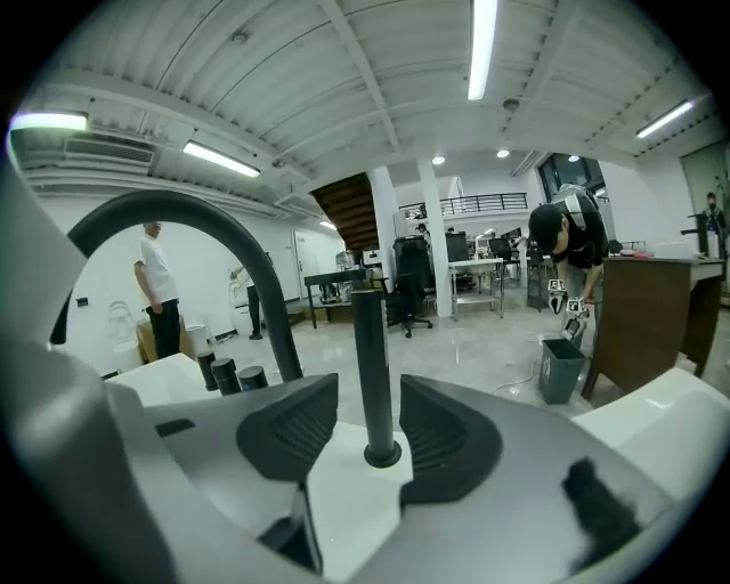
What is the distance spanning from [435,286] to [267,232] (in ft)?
13.17

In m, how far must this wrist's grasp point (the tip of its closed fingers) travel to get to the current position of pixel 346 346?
1.99

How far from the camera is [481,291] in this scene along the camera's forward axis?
2513 millimetres

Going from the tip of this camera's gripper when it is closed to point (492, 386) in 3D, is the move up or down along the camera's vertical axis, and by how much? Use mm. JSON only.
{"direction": "down", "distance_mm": 589}

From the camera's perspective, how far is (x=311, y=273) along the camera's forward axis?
520.4 cm

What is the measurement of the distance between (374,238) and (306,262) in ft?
7.12

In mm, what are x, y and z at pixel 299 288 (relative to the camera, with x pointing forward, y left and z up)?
(4818, 2011, 79)

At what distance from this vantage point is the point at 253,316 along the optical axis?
2.50 meters

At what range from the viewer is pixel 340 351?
185.9cm

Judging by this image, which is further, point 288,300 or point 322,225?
point 322,225

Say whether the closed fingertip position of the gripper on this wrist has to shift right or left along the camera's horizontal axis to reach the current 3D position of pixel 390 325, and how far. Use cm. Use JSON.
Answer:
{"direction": "right", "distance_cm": 29.9}

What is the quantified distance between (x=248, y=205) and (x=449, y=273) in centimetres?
403.9

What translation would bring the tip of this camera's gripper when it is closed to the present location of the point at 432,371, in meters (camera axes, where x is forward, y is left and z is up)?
(1.147, -0.519, -0.589)

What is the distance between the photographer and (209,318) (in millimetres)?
2430

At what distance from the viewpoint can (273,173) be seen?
2.61m

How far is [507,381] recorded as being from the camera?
3.021 feet

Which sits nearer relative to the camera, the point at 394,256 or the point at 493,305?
the point at 493,305

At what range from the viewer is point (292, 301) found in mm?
4551

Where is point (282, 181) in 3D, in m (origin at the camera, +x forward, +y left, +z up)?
(2.959, 1.755, 2.219)

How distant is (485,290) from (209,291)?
4.83 meters

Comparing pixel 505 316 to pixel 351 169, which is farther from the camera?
pixel 351 169

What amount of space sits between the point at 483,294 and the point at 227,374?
2976 mm

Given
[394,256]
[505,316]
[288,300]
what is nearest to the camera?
[505,316]

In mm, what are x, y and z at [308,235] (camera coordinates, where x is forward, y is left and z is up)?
(5125, 1884, 1738)

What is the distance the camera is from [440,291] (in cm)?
249.3

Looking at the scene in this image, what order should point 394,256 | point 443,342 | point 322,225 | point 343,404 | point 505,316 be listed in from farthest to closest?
point 322,225 → point 394,256 → point 505,316 → point 443,342 → point 343,404

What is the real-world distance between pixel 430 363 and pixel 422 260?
1.45 meters
